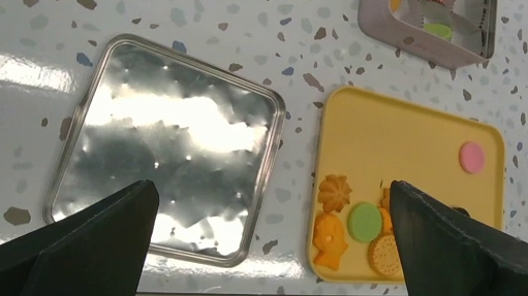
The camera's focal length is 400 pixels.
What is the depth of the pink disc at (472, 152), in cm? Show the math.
True size ≈ 4.4 cm
Endpoints: (472, 141), (472, 173)
Apparent size = 173 - 141 = 32 px
Depth = focal length × true size / apparent size = 400 × 4.4 / 32 = 55.0 cm
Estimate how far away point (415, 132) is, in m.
0.522
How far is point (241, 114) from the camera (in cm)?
41.8
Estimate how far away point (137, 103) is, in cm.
37.4
